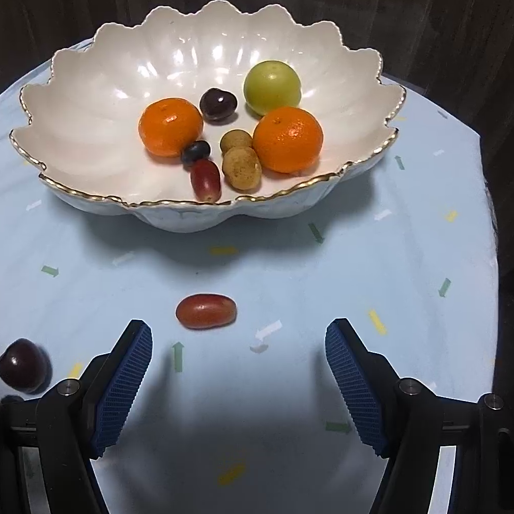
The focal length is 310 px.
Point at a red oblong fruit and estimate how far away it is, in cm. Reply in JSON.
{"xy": [198, 312], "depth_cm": 15.6}
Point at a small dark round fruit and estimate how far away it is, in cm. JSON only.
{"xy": [218, 105], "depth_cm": 22.9}
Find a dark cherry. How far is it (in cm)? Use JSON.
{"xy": [23, 365], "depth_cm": 12.5}
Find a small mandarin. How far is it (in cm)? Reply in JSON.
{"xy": [170, 123], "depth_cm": 19.6}
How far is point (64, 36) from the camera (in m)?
0.589
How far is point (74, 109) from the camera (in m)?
0.223
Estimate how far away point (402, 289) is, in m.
0.170
